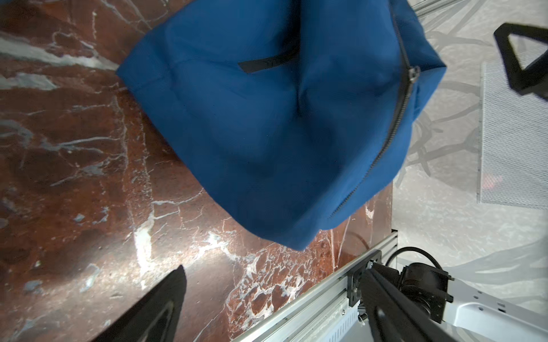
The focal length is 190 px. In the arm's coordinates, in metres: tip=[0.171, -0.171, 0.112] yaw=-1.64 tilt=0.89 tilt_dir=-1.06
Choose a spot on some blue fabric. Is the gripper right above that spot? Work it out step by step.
Blue fabric: pixel (276, 134)
Going straight down, the gripper lands at: (183, 230)
Error right in the image: about 0.044 m
Error up in the image: about 0.075 m
Image right, in the arm's axes = (cos(yaw), sin(yaw)) = (cos(-1.64), sin(-1.64)) = (-0.069, -0.998)
Image up, in the arm's axes = (-sin(yaw), cos(yaw)) = (0.998, -0.069)
Move = error right * image right + error up * image up = 0.044 * (-0.069, -0.998) + 0.075 * (0.998, -0.069) = (0.072, -0.049) m
New position = tip + move = (0.171, -0.171) + (0.072, -0.049) = (0.243, -0.220) m
Length of the move = sqrt(0.072^2 + (-0.049)^2) = 0.087 m
Lined up (within 0.02 m)? 0.087 >= 0.02, so no
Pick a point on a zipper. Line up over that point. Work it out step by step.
Zipper: pixel (408, 82)
Going straight down, the gripper lands at: (183, 230)
Error right in the image: about 0.079 m
Error up in the image: about 0.102 m
Image right, in the arm's axes = (cos(yaw), sin(yaw)) = (cos(-1.64), sin(-1.64)) = (-0.069, -0.998)
Image up, in the arm's axes = (-sin(yaw), cos(yaw)) = (0.998, -0.069)
Move = error right * image right + error up * image up = 0.079 * (-0.069, -0.998) + 0.102 * (0.998, -0.069) = (0.096, -0.086) m
New position = tip + move = (0.171, -0.171) + (0.096, -0.086) = (0.267, -0.257) m
Length of the move = sqrt(0.096^2 + (-0.086)^2) = 0.129 m
Lined up already (within 0.02 m)? 0.129 >= 0.02, so no
